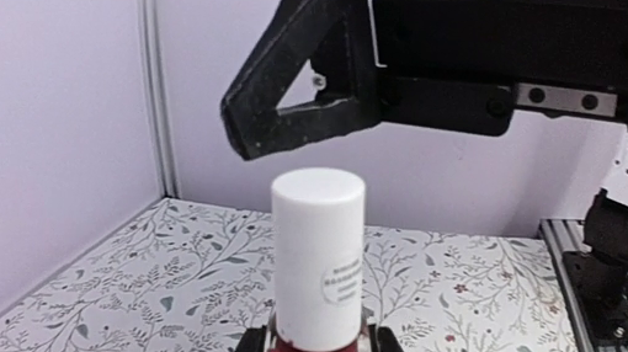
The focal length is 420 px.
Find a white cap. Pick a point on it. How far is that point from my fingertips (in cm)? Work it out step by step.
Where the fingertips would meet: at (317, 345), depth ≈ 9.4 cm
White cap: at (315, 201), depth ≈ 6.2 cm
Ahead = object depth - fingertip depth = 6.2 - 9.4 = -3.2 cm
Right of the fingertips ≈ 0.0 cm
Down from the fingertips ≈ -4.2 cm
Straight-line distance = sqrt(ahead^2 + right^2 + down^2) = sqrt((-3.2)^2 + 0.0^2 + (-4.2)^2) = 5.3 cm
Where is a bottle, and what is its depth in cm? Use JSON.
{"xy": [318, 351], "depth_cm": 6.7}
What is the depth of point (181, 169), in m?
0.84
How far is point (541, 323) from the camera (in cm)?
42.1
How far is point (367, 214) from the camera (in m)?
0.75
